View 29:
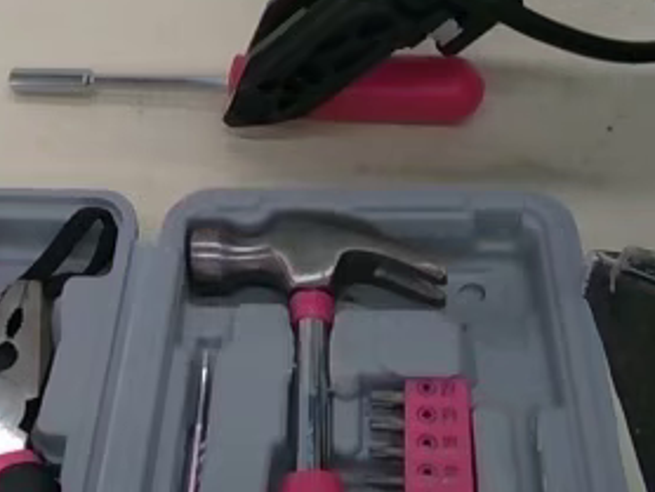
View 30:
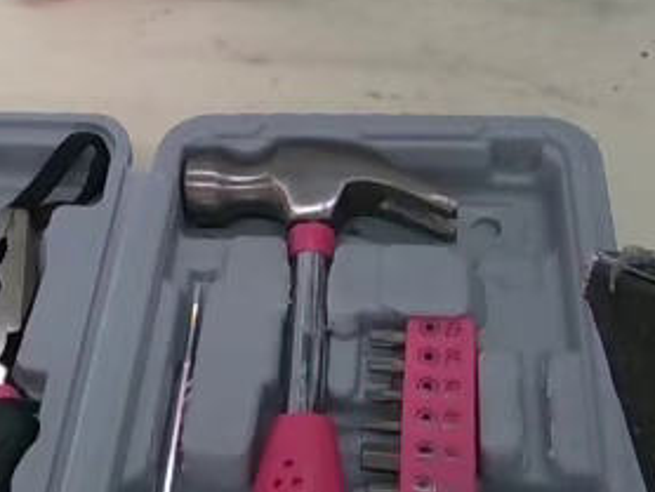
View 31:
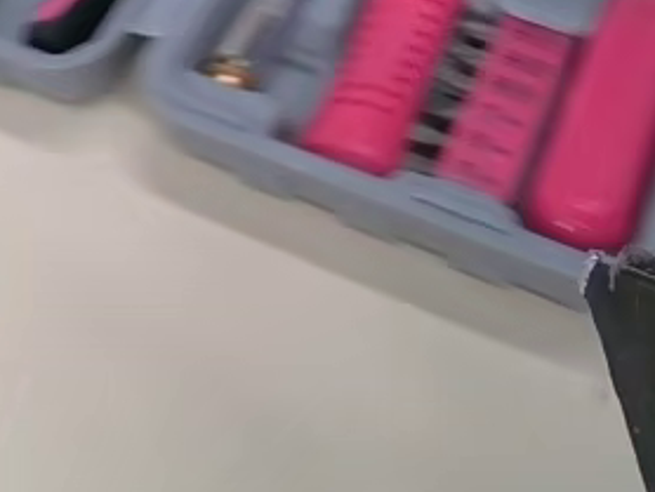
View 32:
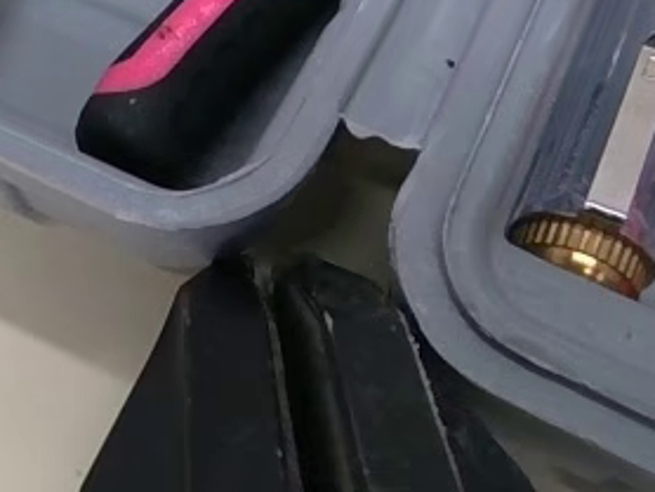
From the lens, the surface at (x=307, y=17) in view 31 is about 22 centimeters away.
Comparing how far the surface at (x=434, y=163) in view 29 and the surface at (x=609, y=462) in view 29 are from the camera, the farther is the surface at (x=434, y=163) in view 29.
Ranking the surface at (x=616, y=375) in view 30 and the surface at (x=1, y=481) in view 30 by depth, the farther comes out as the surface at (x=1, y=481) in view 30.
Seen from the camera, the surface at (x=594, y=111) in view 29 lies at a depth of 33 centimeters.
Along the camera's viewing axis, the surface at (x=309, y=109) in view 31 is 21 centimeters out.
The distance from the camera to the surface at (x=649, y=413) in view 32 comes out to 8 centimeters.
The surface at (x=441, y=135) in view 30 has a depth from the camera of 26 centimeters.
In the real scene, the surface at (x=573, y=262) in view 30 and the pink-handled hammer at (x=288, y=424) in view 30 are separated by 8 centimeters, point to point.
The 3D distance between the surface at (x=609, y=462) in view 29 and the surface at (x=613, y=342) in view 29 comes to 14 centimeters.
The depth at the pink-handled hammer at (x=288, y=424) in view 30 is 21 centimeters.
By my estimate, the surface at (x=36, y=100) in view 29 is 35 centimeters from the camera.
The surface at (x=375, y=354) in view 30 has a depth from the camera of 23 centimeters.
